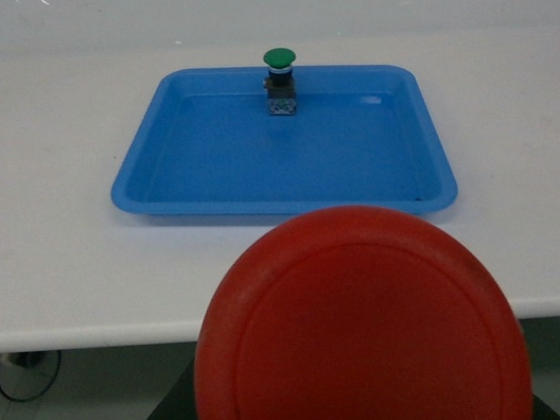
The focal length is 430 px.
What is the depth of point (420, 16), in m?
0.699
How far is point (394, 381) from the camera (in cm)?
7.0
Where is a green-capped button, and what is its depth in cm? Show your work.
Position in the image: (278, 58)
Edge pixels: (263, 58), (295, 58)
Apparent size = 295 - 263 = 32 px
True size ~ 3.6 cm
Distance = focal length * true size / apparent size = 430 * 3.6 / 32 = 48.4 cm
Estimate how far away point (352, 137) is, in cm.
49.3
